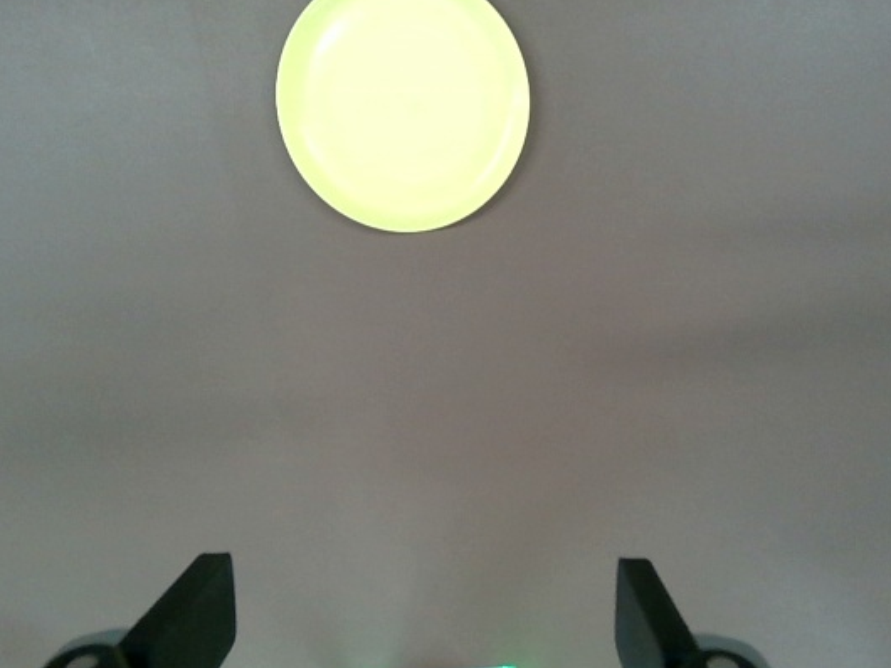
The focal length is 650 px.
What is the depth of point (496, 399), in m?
0.56
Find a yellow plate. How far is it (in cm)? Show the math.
Position in the image: (400, 74)
Edges: (276, 98), (528, 98)
Size in the image = 528 - 276 = 252 px
True size ≈ 18.4 cm
Distance = focal length × true size / size in the image = 650 × 18.4 / 252 = 47.5 cm
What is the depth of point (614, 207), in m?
0.51
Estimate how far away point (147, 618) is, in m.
0.12
